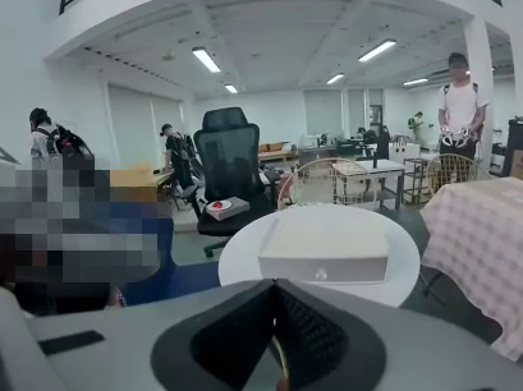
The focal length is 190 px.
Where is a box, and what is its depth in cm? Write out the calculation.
Position in the image: (304, 245)
Opposite edges: (260, 244), (388, 247)
Span in the image = sqrt((388 - 260)^2 + (247 - 244)^2) = 128 px
True span: about 24.0 cm
Depth = focal length * true span / span in the image = 190 * 24.0 / 128 = 35.6 cm
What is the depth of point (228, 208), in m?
1.185
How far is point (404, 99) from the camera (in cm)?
541.2
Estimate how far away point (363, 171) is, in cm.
178.9
